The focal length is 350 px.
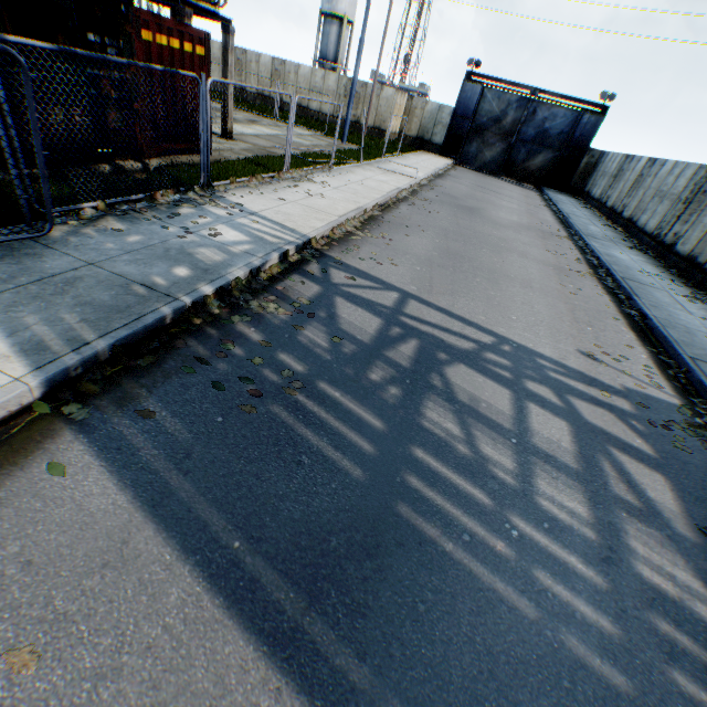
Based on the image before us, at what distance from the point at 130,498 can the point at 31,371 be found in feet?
5.10

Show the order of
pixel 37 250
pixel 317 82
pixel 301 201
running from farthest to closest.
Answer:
pixel 317 82 → pixel 301 201 → pixel 37 250

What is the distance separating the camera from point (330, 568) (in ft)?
8.37

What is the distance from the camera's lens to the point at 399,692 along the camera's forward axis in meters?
2.09

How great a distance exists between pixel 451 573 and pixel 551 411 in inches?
114

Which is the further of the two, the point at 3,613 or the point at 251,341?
the point at 251,341

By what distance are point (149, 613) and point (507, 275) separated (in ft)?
30.2

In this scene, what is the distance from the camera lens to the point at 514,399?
4723 millimetres

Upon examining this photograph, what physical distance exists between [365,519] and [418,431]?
1238mm

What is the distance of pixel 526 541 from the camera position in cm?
307

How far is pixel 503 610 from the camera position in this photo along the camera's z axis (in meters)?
2.59

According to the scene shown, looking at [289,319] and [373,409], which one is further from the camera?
[289,319]

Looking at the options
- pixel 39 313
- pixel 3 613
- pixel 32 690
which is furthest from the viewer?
pixel 39 313

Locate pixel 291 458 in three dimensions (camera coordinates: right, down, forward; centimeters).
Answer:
(-57, 96, 321)

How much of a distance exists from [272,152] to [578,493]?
49.9 feet

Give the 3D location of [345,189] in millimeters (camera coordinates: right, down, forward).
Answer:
(-276, -5471, 11789)

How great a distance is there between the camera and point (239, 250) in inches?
239

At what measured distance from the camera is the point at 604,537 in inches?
130

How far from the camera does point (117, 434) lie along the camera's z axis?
9.90ft

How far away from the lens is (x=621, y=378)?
19.3ft

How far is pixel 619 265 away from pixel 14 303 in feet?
49.4

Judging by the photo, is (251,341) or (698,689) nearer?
(698,689)

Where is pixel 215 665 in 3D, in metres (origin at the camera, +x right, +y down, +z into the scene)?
(-0.78, 1.77, 2.01)
